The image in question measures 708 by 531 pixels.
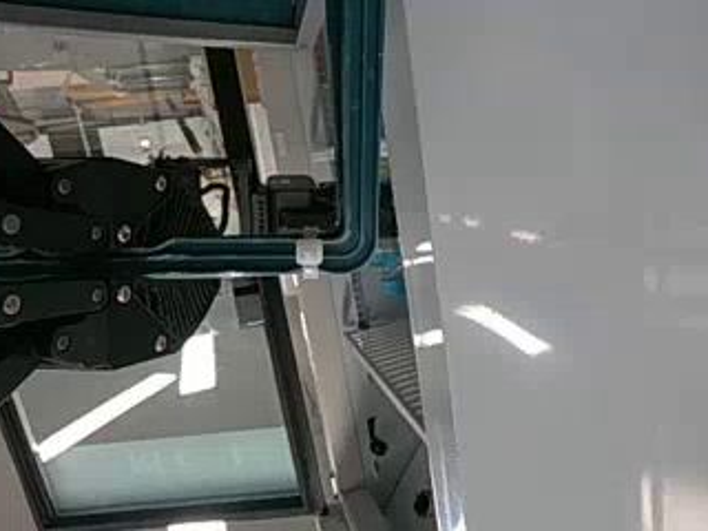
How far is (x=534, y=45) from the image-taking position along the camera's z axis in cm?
23.5

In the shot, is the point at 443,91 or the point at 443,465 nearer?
the point at 443,91

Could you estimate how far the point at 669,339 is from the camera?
29.0 centimetres

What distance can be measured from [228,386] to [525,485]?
72.4 cm

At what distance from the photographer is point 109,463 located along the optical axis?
975 millimetres

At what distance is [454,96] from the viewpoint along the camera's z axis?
230mm

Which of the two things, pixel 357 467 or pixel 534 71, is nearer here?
pixel 534 71

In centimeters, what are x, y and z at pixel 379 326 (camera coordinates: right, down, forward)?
(4.3, 10.1, 80.1)

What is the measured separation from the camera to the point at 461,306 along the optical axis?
253 mm

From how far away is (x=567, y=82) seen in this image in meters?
0.24

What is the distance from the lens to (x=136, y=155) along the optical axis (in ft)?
2.72

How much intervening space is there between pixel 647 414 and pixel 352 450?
69.5cm

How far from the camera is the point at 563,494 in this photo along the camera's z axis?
297 mm

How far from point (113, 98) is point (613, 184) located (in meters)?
0.80

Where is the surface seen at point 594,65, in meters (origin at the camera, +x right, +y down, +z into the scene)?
(0.125, -0.104, 0.244)

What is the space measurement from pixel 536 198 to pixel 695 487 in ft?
0.81

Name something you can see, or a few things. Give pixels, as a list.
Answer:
- teal handle (253, 255)

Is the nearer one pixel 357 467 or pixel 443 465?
pixel 443 465
